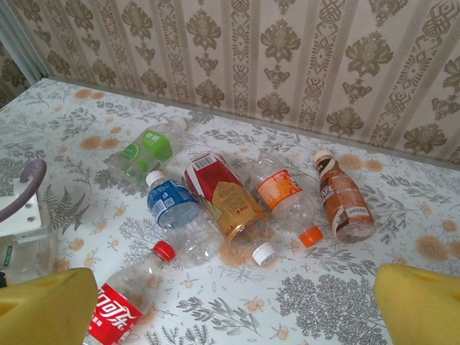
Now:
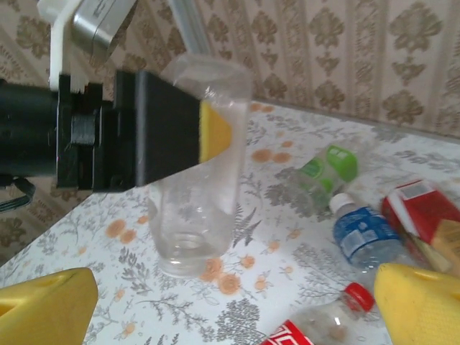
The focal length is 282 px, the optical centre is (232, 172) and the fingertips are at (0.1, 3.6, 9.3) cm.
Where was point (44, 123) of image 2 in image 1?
out of view
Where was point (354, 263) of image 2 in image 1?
[162, 225]
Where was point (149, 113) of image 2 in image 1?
out of view
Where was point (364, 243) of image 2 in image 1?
[166, 208]
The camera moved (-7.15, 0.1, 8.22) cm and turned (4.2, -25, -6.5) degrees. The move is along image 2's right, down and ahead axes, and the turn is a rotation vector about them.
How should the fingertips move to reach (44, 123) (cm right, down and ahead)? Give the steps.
Match in image 1: out of view, so can't triangulate
Depth: about 15.2 cm
Right of the camera = (x - centre x) * depth / focal length = (44 - 232) * 15.2 / 282 = -10.1 cm
Down from the camera = (y - centre y) * depth / focal length = (123 - 172) * 15.2 / 282 = -2.6 cm
Offset = (right, down, depth) - fingertips = (-10.1, -2.6, 15.2) - (0.1, 3.6, 9.3) = (-10.2, -6.2, 5.9) cm
Would closing now pinch that exact spot? no
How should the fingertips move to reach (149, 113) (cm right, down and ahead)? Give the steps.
Match in image 1: out of view, so can't triangulate
Depth: about 14.6 cm
Right of the camera = (x - centre x) * depth / focal length = (149 - 232) * 14.6 / 282 = -4.3 cm
Down from the camera = (y - centre y) * depth / focal length = (113 - 172) * 14.6 / 282 = -3.1 cm
Offset = (right, down, depth) - fingertips = (-4.3, -3.1, 14.6) - (0.1, 3.6, 9.3) = (-4.4, -6.7, 5.3) cm
Would closing now pinch that exact spot? no
